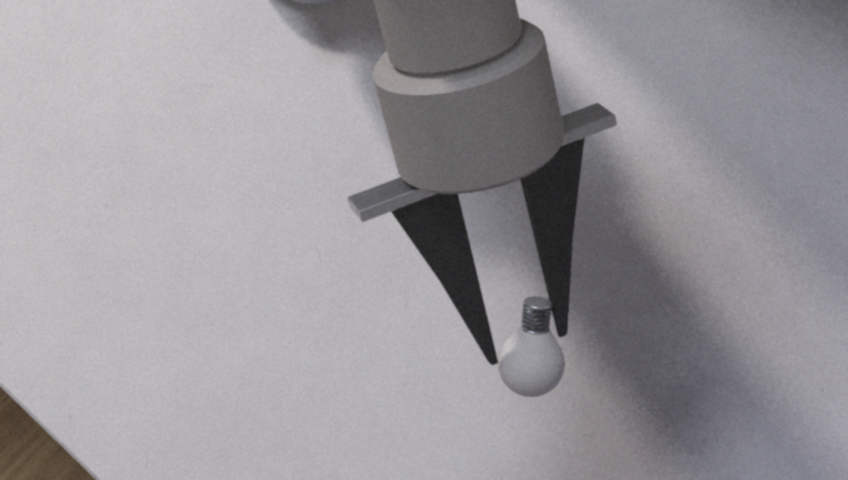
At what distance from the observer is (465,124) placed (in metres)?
0.688

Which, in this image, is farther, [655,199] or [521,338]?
[655,199]

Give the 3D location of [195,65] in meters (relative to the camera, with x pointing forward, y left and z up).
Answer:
(1.043, 0.144, 0.110)

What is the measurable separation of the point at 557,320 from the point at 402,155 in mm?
124

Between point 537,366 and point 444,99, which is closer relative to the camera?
point 444,99

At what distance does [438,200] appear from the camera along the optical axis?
0.731 metres

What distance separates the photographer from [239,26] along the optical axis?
1.049m

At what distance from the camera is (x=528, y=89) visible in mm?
693

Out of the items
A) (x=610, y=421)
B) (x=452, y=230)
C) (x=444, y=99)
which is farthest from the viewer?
(x=610, y=421)

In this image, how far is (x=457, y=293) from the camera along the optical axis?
0.755 metres

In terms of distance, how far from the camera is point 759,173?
1032 millimetres

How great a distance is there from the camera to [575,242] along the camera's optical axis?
3.351 ft

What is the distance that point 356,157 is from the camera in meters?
1.032

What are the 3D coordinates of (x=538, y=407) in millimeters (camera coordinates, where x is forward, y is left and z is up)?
(1000, -69, -101)

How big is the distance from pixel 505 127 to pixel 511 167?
0.019 meters

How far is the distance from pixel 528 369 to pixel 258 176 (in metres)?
0.313

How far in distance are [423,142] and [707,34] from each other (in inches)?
15.95

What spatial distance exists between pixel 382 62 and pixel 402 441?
340 millimetres

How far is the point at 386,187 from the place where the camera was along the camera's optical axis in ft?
2.397

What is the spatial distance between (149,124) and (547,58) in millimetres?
397

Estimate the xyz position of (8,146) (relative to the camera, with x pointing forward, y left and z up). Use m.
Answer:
(1.031, 0.259, 0.058)

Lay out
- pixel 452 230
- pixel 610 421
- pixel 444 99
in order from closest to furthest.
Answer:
1. pixel 444 99
2. pixel 452 230
3. pixel 610 421
